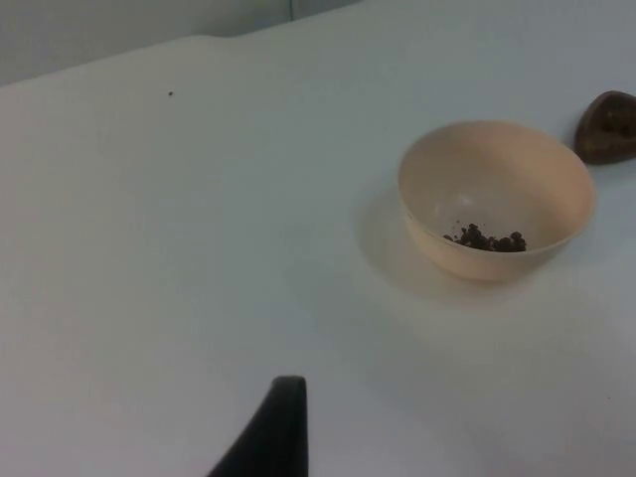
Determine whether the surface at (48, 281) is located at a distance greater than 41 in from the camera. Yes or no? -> No
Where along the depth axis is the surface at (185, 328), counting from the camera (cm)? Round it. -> 46 cm.
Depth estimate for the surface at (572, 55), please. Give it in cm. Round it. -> That's 69 cm.
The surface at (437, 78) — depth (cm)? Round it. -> About 67 cm.
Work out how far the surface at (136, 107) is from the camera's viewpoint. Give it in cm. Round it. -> 64 cm.
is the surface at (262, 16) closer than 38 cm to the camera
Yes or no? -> No
